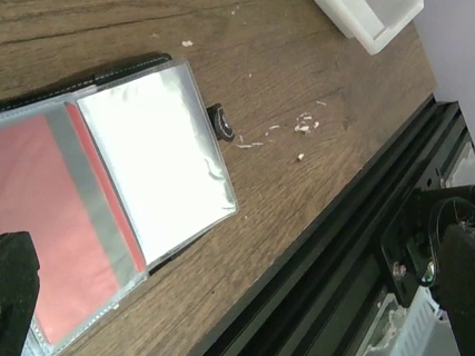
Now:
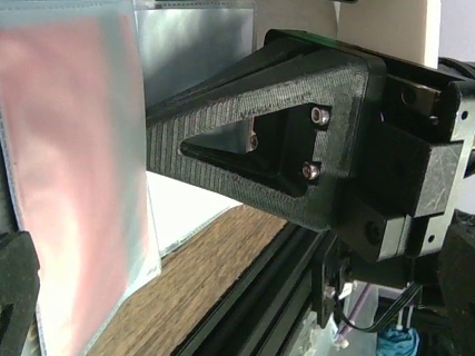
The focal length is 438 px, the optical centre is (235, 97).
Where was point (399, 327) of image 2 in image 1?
out of view
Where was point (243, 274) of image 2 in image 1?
[269, 273]
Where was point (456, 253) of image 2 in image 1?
on the gripper
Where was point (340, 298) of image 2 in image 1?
[430, 273]
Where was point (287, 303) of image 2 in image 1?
[345, 290]
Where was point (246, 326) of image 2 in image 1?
[290, 318]
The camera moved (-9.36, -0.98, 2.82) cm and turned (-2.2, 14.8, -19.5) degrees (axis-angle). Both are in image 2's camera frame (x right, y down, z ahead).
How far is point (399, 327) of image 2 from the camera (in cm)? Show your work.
In image 1: out of view, so can't triangulate
Depth ≈ 74.3 cm
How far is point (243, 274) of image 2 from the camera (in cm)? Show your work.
In image 1: (269, 273)
Lens distortion: small
Without the rotation = (269, 273) rotated by (2.2, -14.8, 19.5) degrees = (98, 241)
Shift in x = 98 − 243 = -145 px
Pixels from centre = 98 − 235 = -137 px
Depth = (focal length × move right − pixels from centre × move ahead) / shift = (438 × (-9.36) − (-137) × 2.82) / (-145) = (-4099.68 − (-386.34)) / (-145) = -3713.34 / (-145) = 25.6 cm
